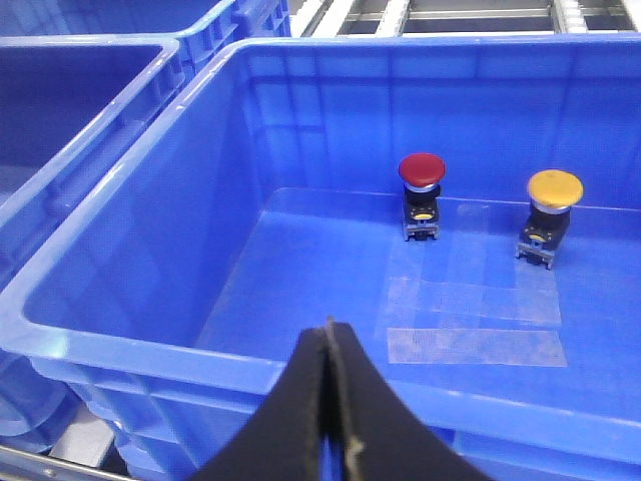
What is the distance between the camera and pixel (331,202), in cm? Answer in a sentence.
The camera is separated from pixel (331,202) by 51.1 centimeters.
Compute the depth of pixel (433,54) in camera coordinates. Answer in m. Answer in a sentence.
The estimated depth of pixel (433,54) from the camera is 0.397 meters.
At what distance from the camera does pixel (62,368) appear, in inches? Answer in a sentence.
The range from the camera to pixel (62,368) is 8.8 inches.
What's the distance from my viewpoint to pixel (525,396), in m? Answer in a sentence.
From where the picture was taken, pixel (525,396) is about 0.341 meters away.
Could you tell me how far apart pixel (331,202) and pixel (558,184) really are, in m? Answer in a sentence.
The actual distance between pixel (331,202) and pixel (558,184) is close to 0.216 meters.
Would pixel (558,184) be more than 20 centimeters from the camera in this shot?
Yes
